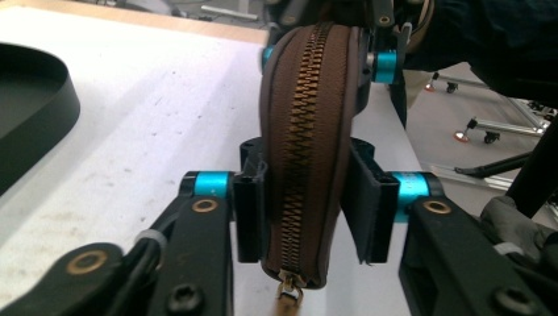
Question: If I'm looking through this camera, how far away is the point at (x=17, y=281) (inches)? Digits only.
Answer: 5.4

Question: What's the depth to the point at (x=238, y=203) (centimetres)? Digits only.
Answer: 7.7

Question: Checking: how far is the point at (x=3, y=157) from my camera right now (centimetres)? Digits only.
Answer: 16.6

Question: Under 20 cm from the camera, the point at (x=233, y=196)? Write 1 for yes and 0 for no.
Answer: 1

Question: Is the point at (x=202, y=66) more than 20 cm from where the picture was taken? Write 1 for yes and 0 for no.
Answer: 1

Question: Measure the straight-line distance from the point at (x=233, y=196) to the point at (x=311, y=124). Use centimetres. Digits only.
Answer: 3.0

